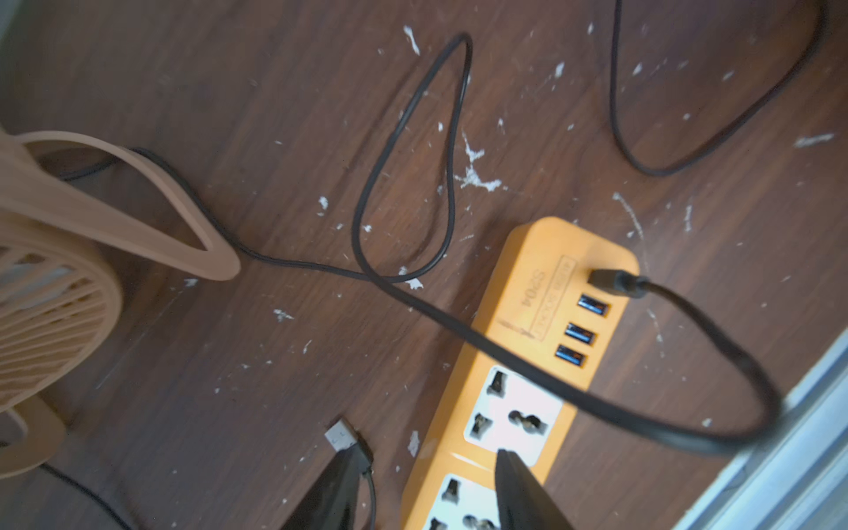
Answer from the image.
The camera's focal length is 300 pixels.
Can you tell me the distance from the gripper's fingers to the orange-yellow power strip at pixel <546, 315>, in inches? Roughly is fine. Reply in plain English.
From the end effector fingertips to the orange-yellow power strip at pixel <546, 315> it is 3 in.

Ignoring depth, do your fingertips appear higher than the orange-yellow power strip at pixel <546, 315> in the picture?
Nope.

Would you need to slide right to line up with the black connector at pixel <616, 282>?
Yep.

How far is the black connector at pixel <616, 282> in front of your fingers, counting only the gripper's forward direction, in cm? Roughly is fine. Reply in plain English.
The forward offset of the black connector at pixel <616, 282> from the gripper's fingertips along the gripper's axis is 4 cm.

